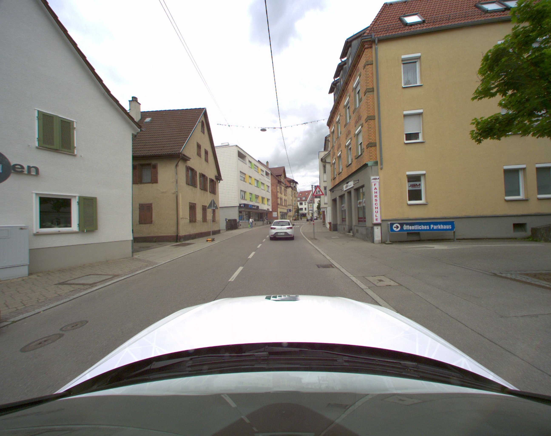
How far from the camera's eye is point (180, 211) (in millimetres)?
13981

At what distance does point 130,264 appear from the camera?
7187 millimetres

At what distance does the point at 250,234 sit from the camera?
817 inches

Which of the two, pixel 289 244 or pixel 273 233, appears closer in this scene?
pixel 289 244

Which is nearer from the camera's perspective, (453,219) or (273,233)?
(453,219)

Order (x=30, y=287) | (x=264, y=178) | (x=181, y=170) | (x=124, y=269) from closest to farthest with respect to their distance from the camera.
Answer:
(x=30, y=287), (x=124, y=269), (x=181, y=170), (x=264, y=178)

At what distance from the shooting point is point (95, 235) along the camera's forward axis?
292 inches

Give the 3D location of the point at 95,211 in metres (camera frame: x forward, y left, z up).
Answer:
(7.34, 6.55, 0.17)

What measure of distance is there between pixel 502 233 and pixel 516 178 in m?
2.91

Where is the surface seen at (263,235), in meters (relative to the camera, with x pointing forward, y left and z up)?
(19.06, 1.47, -1.67)

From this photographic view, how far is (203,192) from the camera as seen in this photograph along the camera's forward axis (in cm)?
1798

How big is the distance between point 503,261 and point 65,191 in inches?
527

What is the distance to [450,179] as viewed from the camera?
34.9 ft

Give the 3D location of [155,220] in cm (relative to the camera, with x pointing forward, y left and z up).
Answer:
(1396, 836, -22)

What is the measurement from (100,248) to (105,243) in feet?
0.72

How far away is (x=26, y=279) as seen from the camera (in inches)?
218

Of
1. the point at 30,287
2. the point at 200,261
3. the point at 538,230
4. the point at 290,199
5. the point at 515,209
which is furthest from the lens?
the point at 290,199

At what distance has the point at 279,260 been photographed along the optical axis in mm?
7481

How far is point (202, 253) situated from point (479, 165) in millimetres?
14482

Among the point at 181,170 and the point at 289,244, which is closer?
the point at 289,244

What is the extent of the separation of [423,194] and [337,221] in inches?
392

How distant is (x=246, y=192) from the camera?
116 ft

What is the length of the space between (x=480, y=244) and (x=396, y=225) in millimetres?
3135
